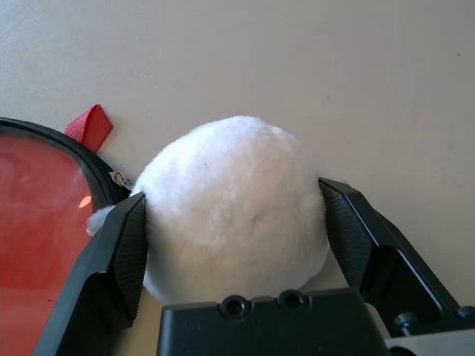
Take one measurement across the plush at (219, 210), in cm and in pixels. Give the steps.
Physical span ≈ 7.5 cm
Endpoints: (148, 220), (322, 197)
Span in pixels = √((322 − 148)² + (220 − 197)²) = 176 px
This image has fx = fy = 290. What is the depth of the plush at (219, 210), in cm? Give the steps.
Distance = focal length × physical span / span in pixels = 290 × 7.5 / 176 = 12.4 cm
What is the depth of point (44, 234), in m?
0.17
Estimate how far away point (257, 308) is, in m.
0.07
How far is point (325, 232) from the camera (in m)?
0.13
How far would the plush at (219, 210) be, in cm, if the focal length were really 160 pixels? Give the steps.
Distance = focal length × physical span / span in pixels = 160 × 7.5 / 176 = 6.8 cm
